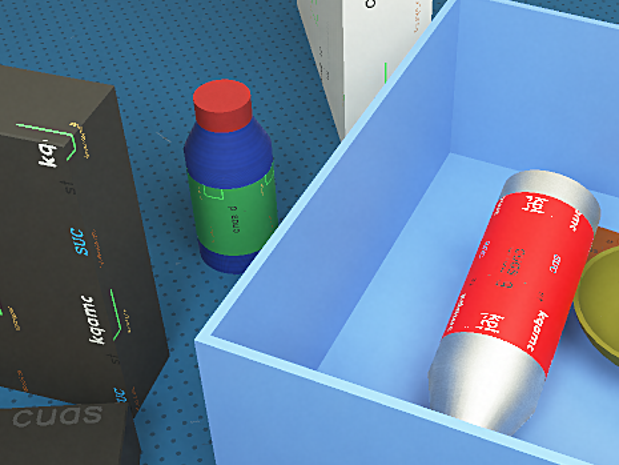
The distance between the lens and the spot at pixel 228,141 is 22 in.
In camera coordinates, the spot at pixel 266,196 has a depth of 23 in.
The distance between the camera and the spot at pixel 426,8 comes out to 24 in.
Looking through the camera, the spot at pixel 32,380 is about 21 in away.
